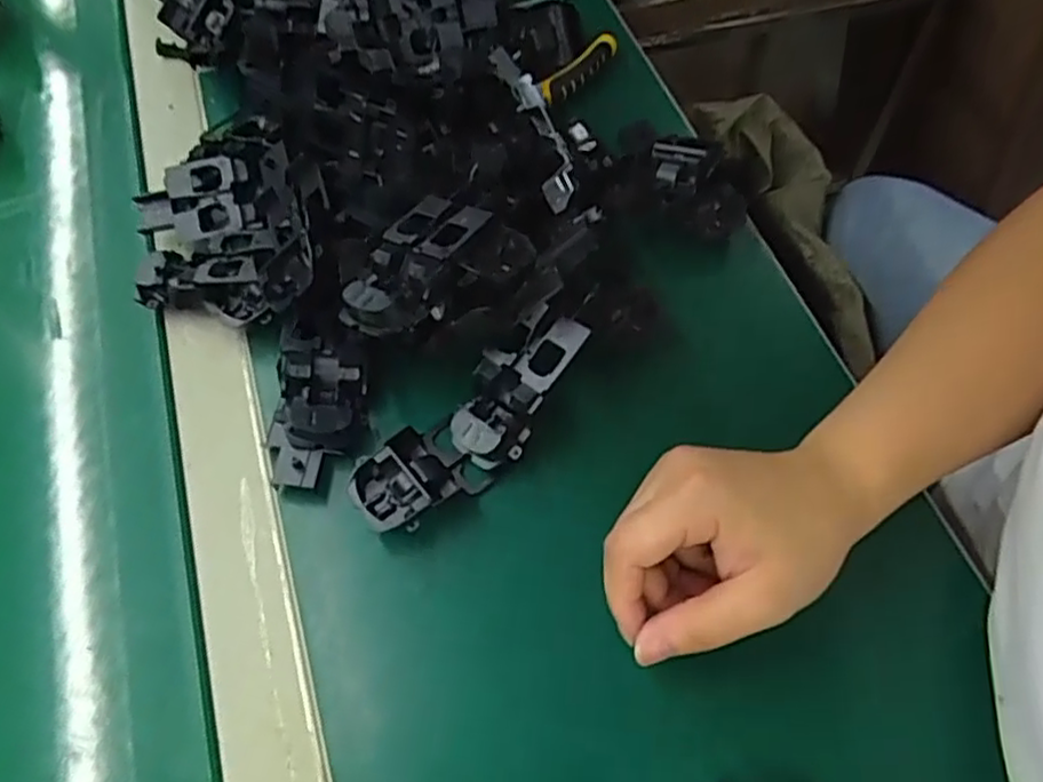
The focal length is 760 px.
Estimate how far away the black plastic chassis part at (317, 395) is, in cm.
37.1
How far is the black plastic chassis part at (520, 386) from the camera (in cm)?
36.1
